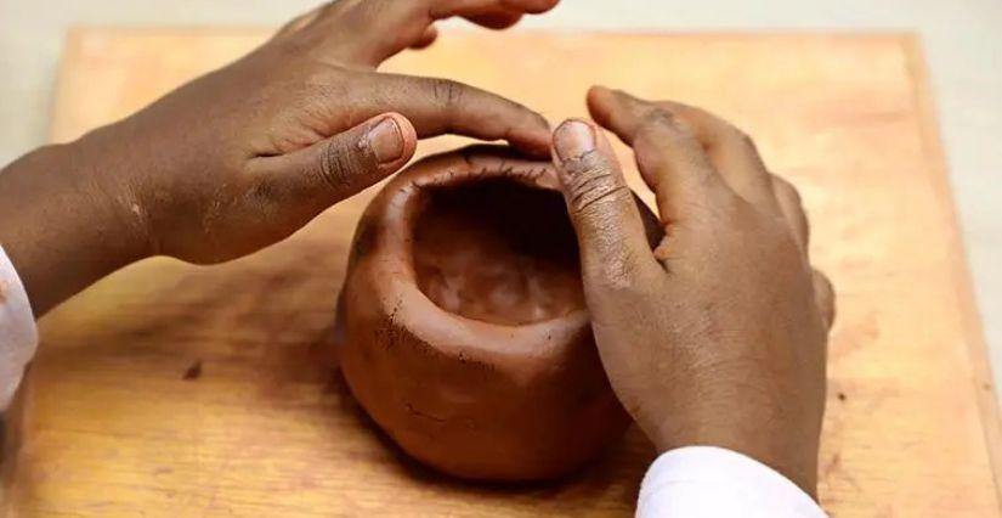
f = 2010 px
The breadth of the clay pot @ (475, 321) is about 11 centimeters.
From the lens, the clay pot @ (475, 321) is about 64 centimeters away.
